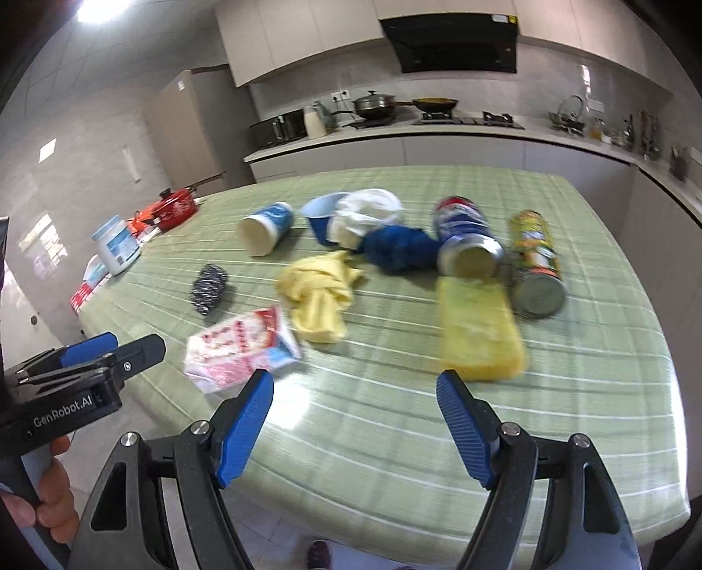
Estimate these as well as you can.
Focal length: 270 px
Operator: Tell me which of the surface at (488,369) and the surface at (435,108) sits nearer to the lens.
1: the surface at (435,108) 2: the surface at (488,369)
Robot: 2: the surface at (488,369)
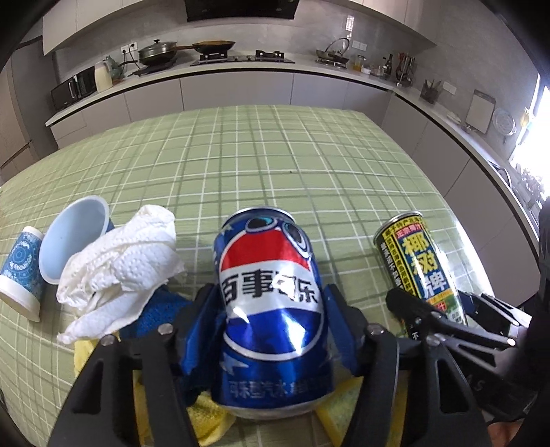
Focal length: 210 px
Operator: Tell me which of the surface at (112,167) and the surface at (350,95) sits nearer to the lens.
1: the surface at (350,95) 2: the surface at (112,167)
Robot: 2: the surface at (112,167)
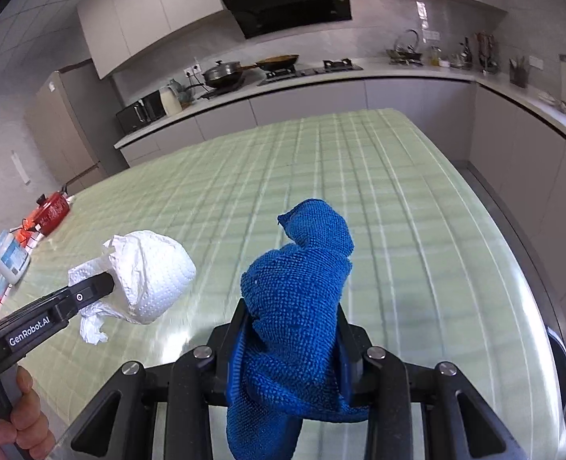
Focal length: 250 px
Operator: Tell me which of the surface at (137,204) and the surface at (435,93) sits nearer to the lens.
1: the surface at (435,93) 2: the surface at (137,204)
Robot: 2: the surface at (137,204)
